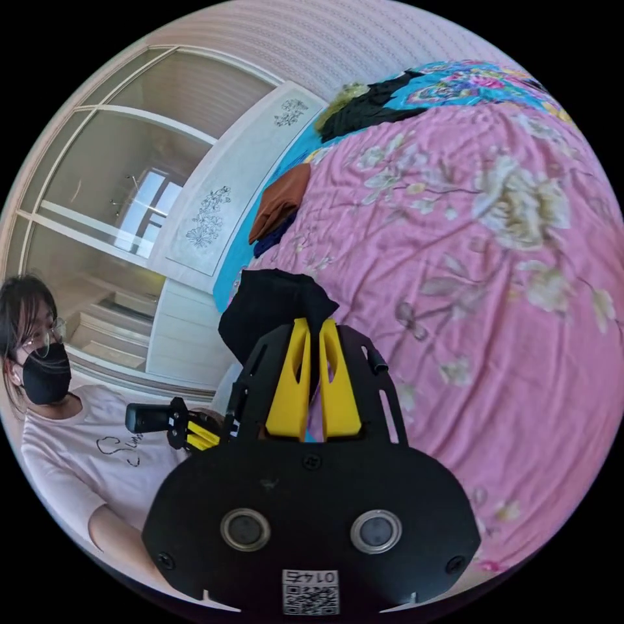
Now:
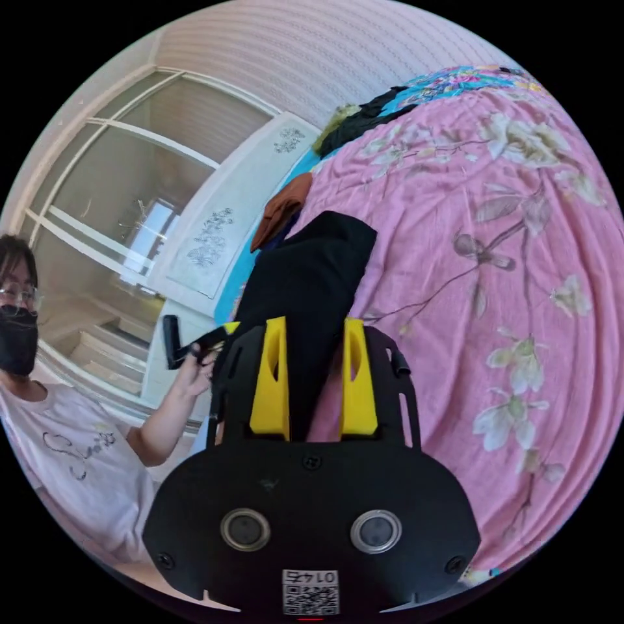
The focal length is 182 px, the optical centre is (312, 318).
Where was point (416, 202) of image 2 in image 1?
[387, 253]
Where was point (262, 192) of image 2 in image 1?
[260, 169]
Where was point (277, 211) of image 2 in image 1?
[275, 210]
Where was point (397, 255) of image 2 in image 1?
[359, 303]
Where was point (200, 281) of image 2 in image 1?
[199, 259]
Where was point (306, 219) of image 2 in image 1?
[301, 225]
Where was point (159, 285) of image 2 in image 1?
[159, 266]
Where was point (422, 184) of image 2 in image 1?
[396, 235]
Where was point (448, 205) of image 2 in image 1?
[404, 271]
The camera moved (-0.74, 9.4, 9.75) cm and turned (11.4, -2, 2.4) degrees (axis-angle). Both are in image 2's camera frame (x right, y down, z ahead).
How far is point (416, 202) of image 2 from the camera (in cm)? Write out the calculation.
Match in image 1: (387, 253)
Lens distortion: too large to triangulate
Depth ~ 18.1 cm
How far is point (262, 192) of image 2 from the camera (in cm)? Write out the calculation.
Match in image 1: (260, 169)
Lens distortion: too large to triangulate
Depth ~ 111.9 cm
